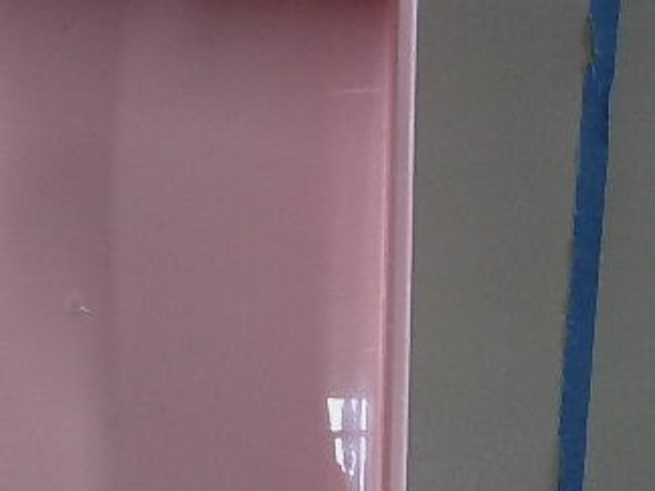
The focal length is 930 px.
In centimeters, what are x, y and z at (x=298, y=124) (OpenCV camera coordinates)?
(-1.0, -4.3, 33.2)

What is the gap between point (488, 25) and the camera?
0.32 meters

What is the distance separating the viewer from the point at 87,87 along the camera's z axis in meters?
0.34

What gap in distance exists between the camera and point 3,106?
0.34m

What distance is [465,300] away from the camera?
33.7 cm

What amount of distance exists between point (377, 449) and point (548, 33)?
0.16m

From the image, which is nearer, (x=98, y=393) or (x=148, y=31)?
(x=148, y=31)

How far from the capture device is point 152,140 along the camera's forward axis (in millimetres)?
338

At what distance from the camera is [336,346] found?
34.3 cm

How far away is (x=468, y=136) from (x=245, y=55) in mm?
84

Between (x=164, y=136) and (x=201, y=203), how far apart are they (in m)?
0.03

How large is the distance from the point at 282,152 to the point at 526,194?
8.8cm

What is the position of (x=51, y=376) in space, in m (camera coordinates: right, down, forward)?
(-0.104, 0.049, 0.355)

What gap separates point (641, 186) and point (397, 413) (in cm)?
13.9

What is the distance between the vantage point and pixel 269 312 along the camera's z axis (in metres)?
0.34

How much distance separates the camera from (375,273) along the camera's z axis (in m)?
0.34

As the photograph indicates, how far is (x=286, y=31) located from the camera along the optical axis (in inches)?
12.91

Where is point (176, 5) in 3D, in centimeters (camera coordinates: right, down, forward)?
(-5.4, -8.6, 33.0)

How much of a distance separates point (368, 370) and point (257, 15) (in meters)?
0.13

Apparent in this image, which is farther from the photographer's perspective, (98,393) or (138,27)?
(98,393)
